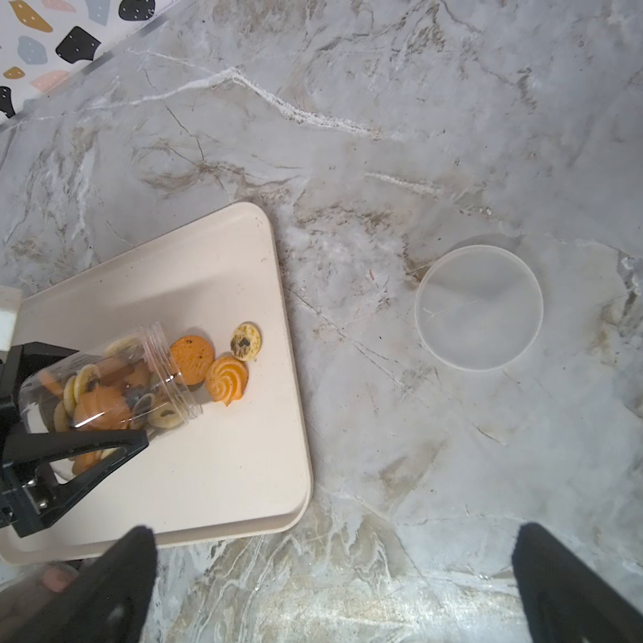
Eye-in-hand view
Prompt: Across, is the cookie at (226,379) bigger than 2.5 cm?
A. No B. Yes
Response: B

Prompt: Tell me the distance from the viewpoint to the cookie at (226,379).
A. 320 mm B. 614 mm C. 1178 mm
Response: A

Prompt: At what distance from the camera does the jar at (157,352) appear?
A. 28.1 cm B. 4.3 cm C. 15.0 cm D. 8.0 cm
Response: A

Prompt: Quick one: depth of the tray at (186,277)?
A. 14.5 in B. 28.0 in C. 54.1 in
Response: A

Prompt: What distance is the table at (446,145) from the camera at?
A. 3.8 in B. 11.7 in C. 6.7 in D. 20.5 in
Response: B

